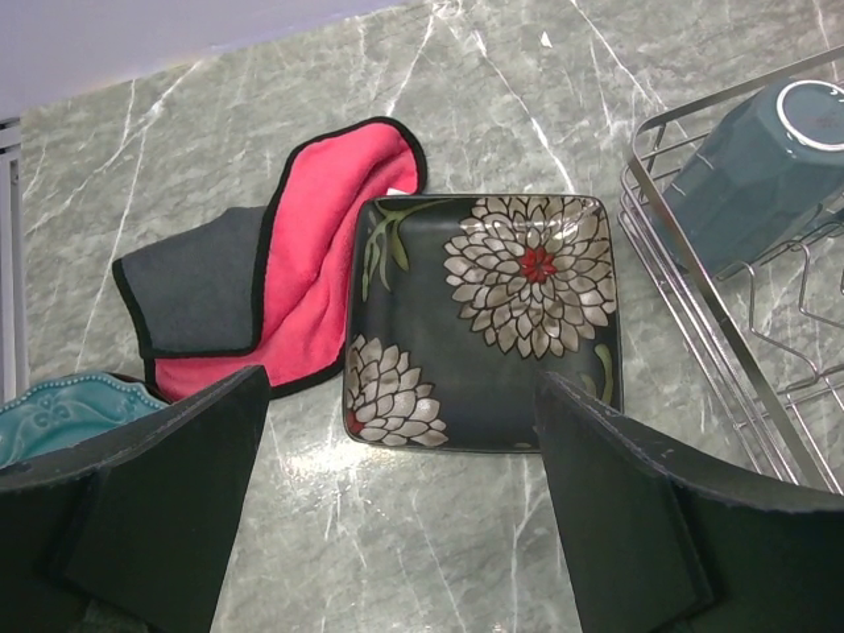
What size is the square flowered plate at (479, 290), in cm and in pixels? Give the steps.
Actual size ≈ 19.4 cm
Edge pixels: (348, 323), (617, 323)
Apparent size = 617 − 348 = 269 px
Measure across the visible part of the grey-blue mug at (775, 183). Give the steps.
Actual size ≈ 8.5 cm
Edge pixels: (734, 110), (803, 231)
Apparent size = √((803 − 734)² + (231 − 110)²) = 139 px
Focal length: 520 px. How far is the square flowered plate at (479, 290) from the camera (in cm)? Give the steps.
Distance from the camera = focal length × actual size / apparent size = 520 × 19.4 / 269 = 37.5 cm
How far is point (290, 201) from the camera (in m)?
0.420
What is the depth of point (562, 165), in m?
0.433
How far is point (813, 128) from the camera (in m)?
0.266
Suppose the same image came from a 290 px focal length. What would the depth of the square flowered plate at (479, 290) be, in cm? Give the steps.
Distance from the camera = focal length × actual size / apparent size = 290 × 19.4 / 269 = 20.9 cm
